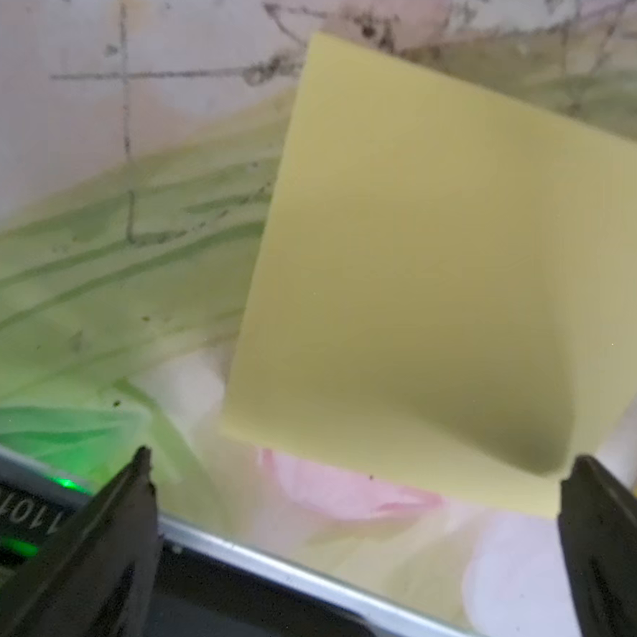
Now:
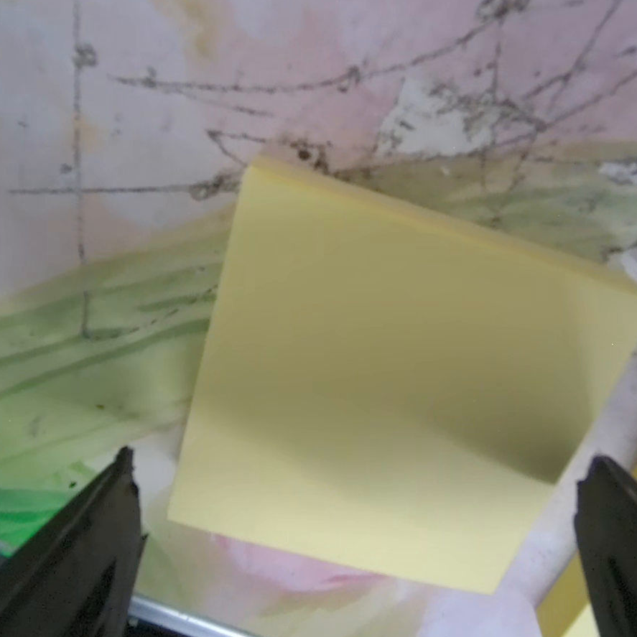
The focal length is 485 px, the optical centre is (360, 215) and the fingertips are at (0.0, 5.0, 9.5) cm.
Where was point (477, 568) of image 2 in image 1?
[537, 494]
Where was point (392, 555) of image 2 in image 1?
[451, 475]
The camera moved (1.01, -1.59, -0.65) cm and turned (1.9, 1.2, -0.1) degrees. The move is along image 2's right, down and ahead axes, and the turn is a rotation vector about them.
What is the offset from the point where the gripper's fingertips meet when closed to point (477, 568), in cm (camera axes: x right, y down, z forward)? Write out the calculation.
In image 1: (537, 494)
Lens distortion: small, but non-square pixels can throw off triangulation
Estimated depth: about 11.1 cm
Right of the camera: about 2.7 cm
Down from the camera: about 7.6 cm
Offset = (right, down, depth) - fingertips = (2.7, 7.6, 11.1) - (0.0, 5.0, 9.5) = (2.7, 2.6, 1.6) cm
Between the fingers? no
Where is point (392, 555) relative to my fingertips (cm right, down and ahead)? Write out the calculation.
In image 1: (451, 475)
Lens distortion: small, but non-square pixels can throw off triangulation
Estimated depth: about 10.9 cm
Right of the camera: about 0.7 cm
Down from the camera: about 7.2 cm
Offset = (right, down, depth) - fingertips = (0.7, 7.2, 10.9) - (0.0, 5.0, 9.5) = (0.7, 2.2, 1.4) cm
Between the fingers? no
